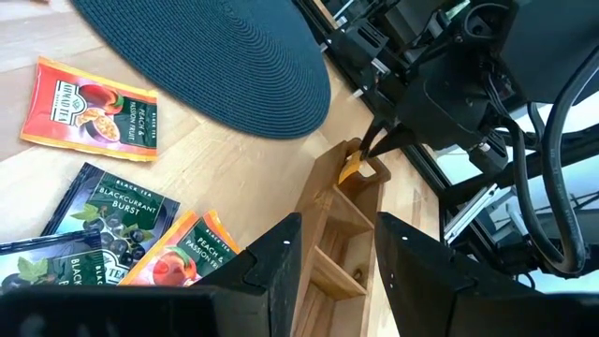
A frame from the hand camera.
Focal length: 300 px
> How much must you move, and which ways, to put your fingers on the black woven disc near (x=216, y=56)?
105 mm to the left, 61 mm up, 256 mm forward
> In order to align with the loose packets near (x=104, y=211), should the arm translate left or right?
left
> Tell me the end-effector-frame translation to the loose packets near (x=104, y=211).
136 mm to the left, 33 mm down, 73 mm forward
